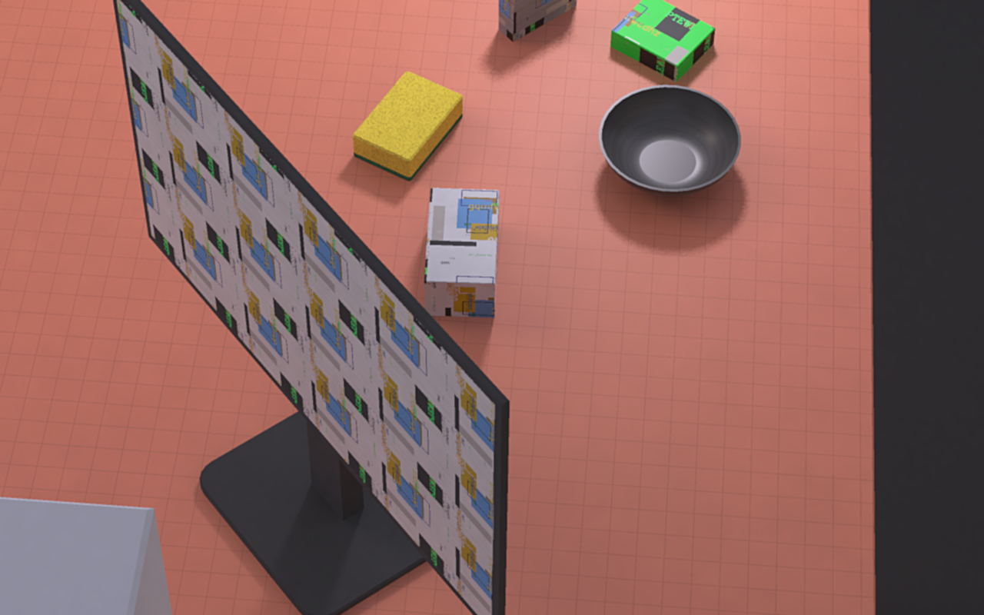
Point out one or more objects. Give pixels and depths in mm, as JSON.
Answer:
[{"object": "sponge", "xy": [407, 126], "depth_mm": 2859}, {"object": "bowl", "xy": [669, 140], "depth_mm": 2891}]

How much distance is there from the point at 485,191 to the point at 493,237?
0.06 m

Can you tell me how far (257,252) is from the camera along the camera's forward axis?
236.3 cm

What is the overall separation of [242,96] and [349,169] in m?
0.16

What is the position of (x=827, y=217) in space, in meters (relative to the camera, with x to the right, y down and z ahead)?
(0.362, -0.097, 2.829)

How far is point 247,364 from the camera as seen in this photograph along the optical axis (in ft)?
8.87

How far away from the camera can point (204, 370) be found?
8.846 ft

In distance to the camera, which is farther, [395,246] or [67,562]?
[395,246]

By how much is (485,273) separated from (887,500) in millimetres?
1096

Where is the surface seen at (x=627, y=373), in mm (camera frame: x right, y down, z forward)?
(140, 68, 2697)

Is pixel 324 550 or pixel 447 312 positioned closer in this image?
pixel 324 550

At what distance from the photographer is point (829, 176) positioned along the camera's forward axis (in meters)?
2.87

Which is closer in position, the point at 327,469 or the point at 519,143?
the point at 327,469

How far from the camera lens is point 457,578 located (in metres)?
2.34

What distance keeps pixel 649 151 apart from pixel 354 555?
0.61 m

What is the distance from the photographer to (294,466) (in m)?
2.61

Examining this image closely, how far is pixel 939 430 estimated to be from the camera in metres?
3.68

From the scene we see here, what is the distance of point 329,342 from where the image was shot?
91.21 inches
